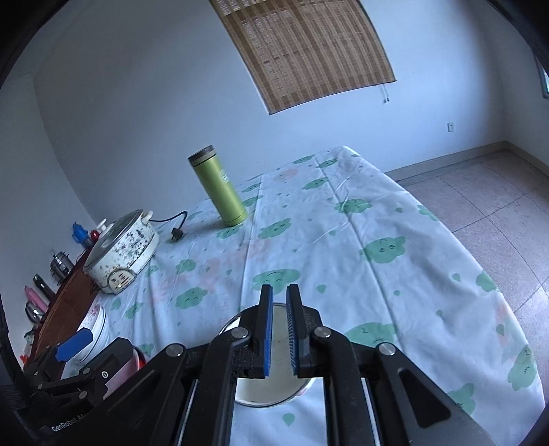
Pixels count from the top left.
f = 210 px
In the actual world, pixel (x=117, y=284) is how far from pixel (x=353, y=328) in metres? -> About 0.58m.
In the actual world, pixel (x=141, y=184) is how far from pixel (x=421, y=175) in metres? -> About 2.84m.
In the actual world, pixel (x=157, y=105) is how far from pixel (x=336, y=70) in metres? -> About 1.54m.
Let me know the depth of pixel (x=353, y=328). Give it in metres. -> Maybe 0.20m.
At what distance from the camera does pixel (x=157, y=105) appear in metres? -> 1.37m.
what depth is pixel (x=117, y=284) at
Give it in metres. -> Looks like 0.45m.
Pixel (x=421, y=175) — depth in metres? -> Maybe 1.67m.
